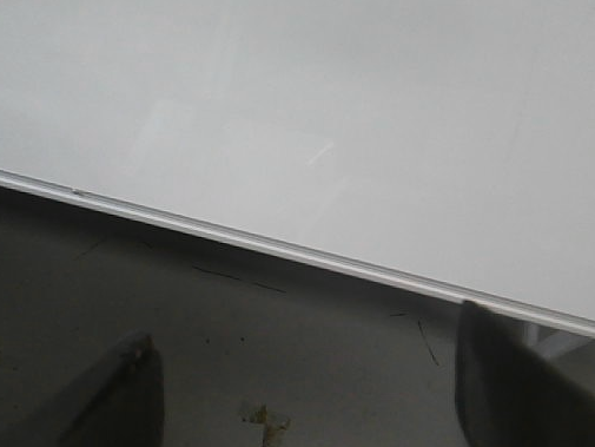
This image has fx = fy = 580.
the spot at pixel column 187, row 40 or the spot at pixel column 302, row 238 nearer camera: the spot at pixel column 187, row 40
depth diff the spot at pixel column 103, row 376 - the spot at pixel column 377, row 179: -36.3cm
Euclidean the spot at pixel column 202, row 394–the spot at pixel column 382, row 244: 75.5cm
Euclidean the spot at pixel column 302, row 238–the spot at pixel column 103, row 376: 41.1cm
